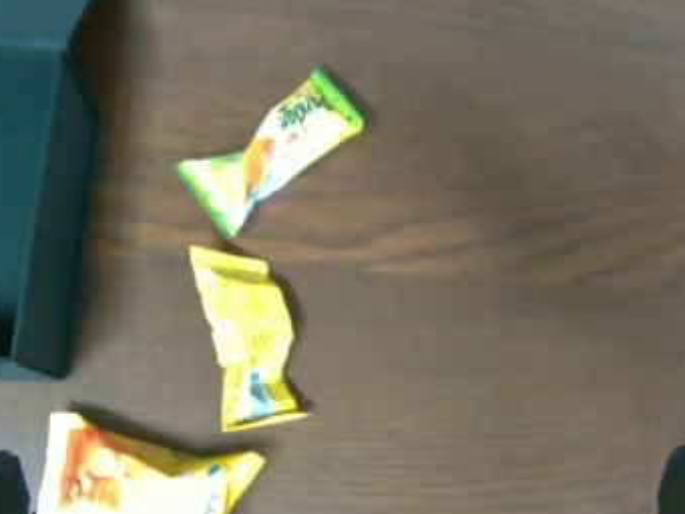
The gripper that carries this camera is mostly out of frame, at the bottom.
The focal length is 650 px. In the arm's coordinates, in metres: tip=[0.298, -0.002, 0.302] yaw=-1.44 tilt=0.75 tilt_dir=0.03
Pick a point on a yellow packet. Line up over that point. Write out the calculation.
Yellow packet: at (244, 302)
Going straight down, the gripper lands at: (285, 481)
Offset right in the picture ≈ -0.029 m
Offset up in the picture ≈ 0.101 m
Picture right, in the arm's axes = (cos(yaw), sin(yaw)) = (cos(-1.44), sin(-1.44)) = (0.130, -0.991)
Picture up, in the arm's axes = (-sin(yaw), cos(yaw)) = (0.991, 0.130)
Move = offset right × picture right + offset up × picture up = -0.029 × (0.130, -0.991) + 0.101 × (0.991, 0.130) = (0.096, 0.042) m
Goal = tip + move = (0.298, -0.002) + (0.096, 0.042) = (0.394, 0.040) m
Length of the move = √(0.096² + 0.042²) = 0.105 m
Already lined up (within 0.02 m)? 0.105 ≥ 0.02, so no
